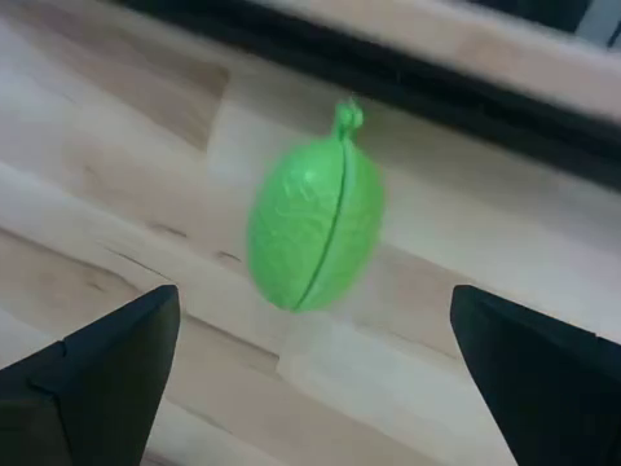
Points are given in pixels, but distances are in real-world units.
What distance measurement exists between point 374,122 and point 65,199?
16.5 centimetres

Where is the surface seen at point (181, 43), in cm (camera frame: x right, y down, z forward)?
(-5.8, -8.5, 18.5)

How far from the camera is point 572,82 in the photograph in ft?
0.49

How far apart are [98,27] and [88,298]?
0.460 feet

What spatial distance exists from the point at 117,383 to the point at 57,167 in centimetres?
18.5

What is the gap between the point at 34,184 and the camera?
22.0 cm

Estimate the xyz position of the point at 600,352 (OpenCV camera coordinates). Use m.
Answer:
(0.049, 0.020, 0.073)

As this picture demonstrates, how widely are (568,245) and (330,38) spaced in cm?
12.2

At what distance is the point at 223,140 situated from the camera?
0.19m

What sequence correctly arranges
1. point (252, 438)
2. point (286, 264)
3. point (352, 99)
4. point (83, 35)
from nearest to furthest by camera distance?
point (286, 264), point (352, 99), point (83, 35), point (252, 438)

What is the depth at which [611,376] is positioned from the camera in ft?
0.22

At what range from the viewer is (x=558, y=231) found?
16.9cm

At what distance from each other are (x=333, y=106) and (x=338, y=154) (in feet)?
0.13

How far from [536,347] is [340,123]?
0.340 feet

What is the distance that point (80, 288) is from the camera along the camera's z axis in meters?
0.23

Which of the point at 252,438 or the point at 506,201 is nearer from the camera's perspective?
the point at 506,201

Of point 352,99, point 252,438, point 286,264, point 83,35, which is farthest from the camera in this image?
point 252,438

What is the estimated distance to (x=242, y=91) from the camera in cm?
18.4

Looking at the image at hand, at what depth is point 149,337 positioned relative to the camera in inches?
3.30

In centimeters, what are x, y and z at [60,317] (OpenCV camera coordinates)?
(-14.5, 4.9, 23.6)

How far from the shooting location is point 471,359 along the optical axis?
0.10 metres

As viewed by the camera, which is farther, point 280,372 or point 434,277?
point 280,372

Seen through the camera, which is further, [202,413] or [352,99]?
[202,413]
